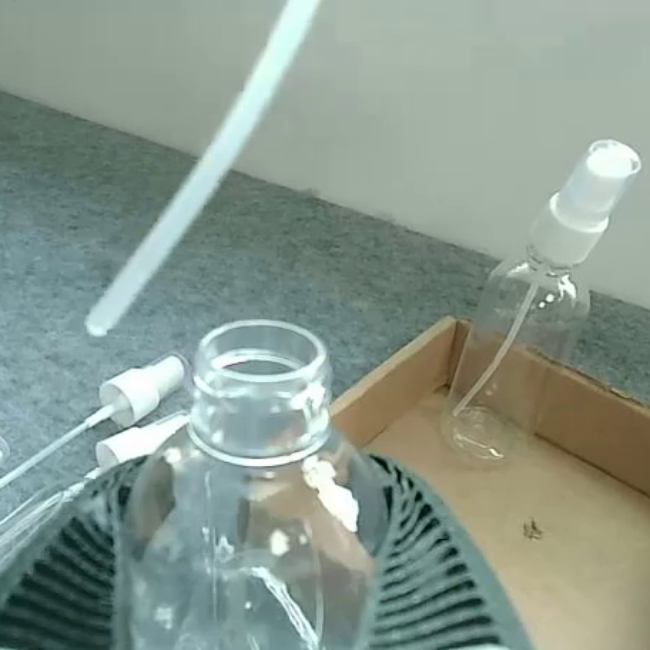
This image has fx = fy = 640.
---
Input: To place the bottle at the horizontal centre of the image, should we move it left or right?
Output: Left
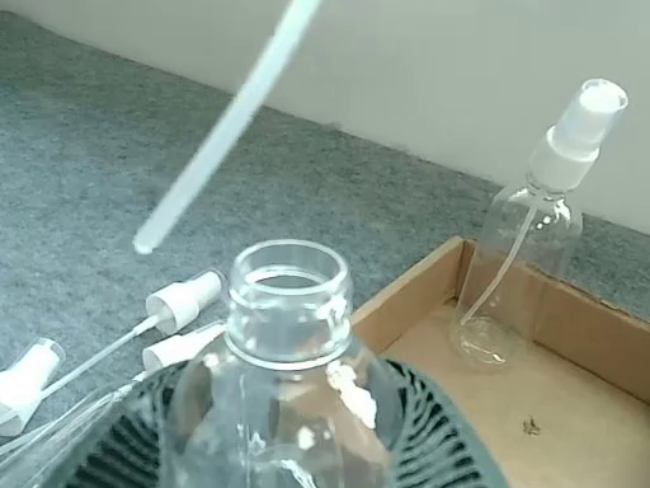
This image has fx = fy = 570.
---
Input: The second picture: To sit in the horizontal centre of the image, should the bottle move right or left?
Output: Left
